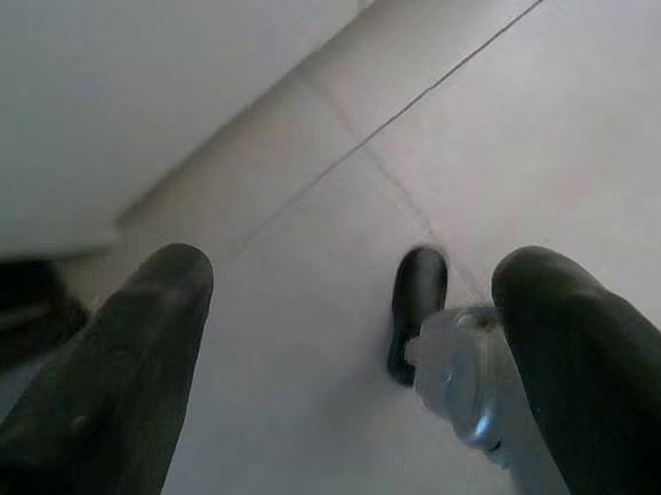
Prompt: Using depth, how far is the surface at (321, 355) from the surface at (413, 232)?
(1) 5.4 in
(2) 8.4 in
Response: (2) 8.4 in

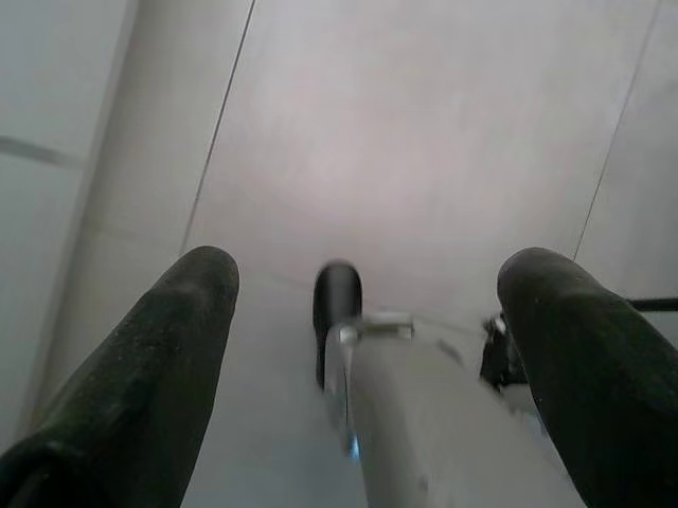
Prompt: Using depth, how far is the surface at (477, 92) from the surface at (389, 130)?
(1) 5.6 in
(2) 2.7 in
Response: (1) 5.6 in

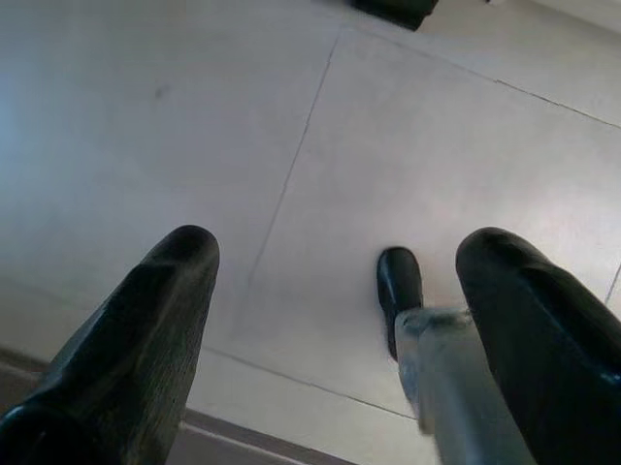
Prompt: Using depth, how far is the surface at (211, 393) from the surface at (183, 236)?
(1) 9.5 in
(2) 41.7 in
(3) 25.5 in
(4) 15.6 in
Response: (3) 25.5 in

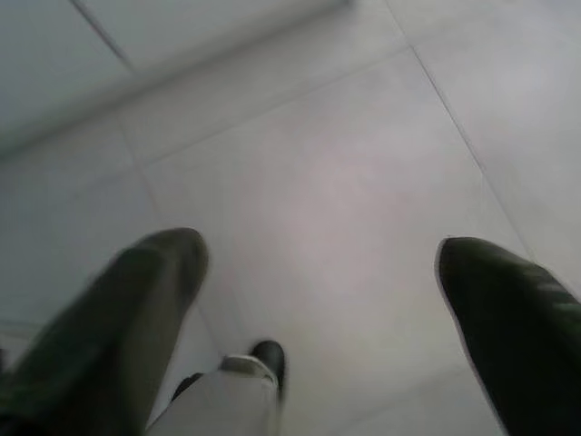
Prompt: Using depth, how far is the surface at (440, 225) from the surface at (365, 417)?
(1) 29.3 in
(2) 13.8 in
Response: (2) 13.8 in

